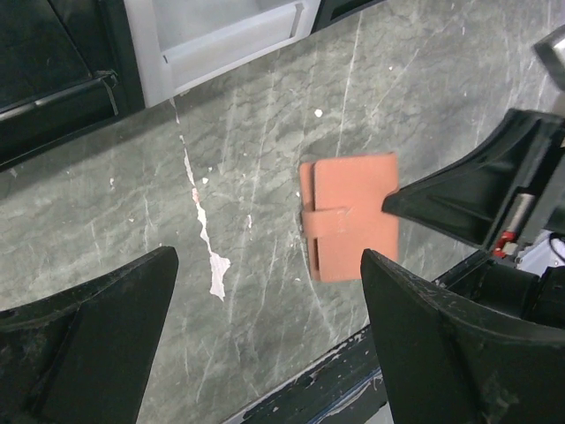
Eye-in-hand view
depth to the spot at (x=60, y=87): 156 millimetres
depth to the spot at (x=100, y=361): 90 millimetres
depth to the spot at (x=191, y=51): 175 millimetres
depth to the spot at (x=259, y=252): 274 millimetres
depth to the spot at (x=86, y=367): 84 millimetres
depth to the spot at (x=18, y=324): 67 millimetres
